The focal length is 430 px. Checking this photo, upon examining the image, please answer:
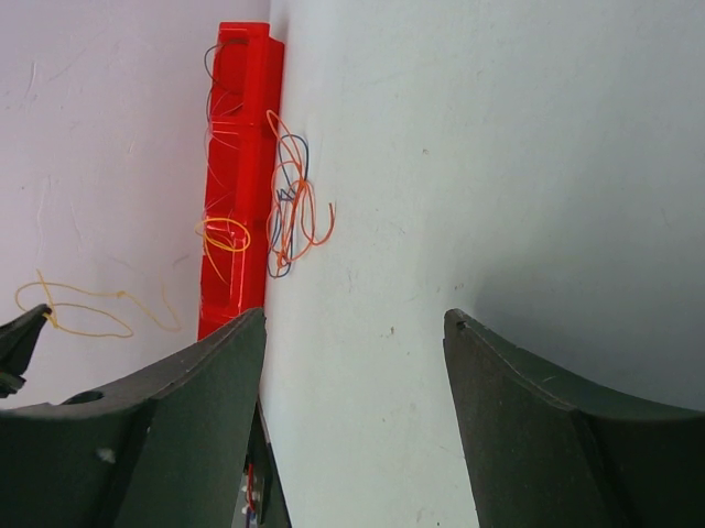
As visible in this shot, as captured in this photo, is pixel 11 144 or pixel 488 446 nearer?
pixel 488 446

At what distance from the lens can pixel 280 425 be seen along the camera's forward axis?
454 millimetres

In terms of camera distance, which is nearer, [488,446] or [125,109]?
[488,446]

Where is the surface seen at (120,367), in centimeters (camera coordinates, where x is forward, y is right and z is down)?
(78.1, -43.3, 18.5)

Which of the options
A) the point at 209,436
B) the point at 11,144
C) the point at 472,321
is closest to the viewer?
the point at 209,436

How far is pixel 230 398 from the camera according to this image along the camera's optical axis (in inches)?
4.24

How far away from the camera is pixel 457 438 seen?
15.8cm

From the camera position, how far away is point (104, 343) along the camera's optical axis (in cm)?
76.1

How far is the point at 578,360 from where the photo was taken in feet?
0.362

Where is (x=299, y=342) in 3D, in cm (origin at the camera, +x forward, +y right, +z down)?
(38.9, -5.3, 6.8)

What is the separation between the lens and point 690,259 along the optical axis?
0.087 meters

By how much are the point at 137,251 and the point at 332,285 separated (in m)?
0.567

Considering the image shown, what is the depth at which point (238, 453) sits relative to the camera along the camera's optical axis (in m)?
0.115

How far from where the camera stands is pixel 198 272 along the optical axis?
0.782 metres

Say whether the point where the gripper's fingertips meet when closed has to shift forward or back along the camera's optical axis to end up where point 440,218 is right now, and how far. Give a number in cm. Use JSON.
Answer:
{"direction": "forward", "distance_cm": 2.7}

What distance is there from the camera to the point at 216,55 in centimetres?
59.0

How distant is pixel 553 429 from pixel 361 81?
250 millimetres

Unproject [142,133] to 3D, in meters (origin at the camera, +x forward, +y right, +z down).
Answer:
(0.695, -0.350, -0.217)

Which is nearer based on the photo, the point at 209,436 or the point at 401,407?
the point at 209,436

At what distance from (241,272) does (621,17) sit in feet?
1.613

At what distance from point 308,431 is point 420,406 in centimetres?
18.9

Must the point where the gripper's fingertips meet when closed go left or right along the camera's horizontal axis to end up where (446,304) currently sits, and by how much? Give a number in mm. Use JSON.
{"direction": "right", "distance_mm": 36}

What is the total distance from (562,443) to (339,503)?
24.5cm

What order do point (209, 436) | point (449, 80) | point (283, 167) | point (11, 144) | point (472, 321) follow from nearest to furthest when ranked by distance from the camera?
1. point (209, 436)
2. point (472, 321)
3. point (449, 80)
4. point (283, 167)
5. point (11, 144)

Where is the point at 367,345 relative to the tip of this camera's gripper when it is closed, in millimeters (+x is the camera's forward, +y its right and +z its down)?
(91, 7, 27)

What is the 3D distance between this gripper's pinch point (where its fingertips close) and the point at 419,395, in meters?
0.059
